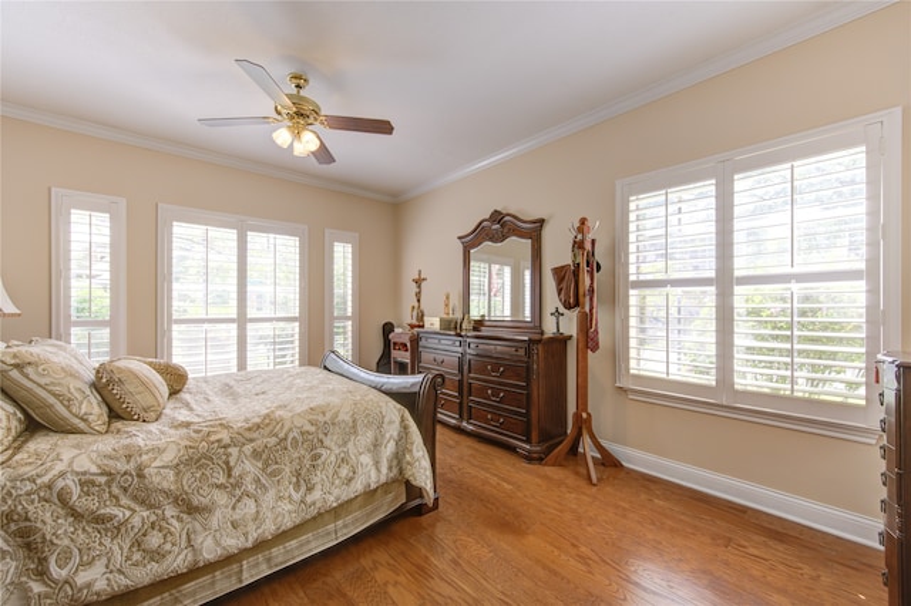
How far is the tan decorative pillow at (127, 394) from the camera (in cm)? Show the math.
Edge pixels: (97, 390), (169, 390)
Actual size: about 32.7 cm
Apparent size = 169 - 97 = 72 px
Focal length: about 360 px
Distance = focal length * actual size / apparent size = 360 * 32.7 / 72 = 163.5 cm
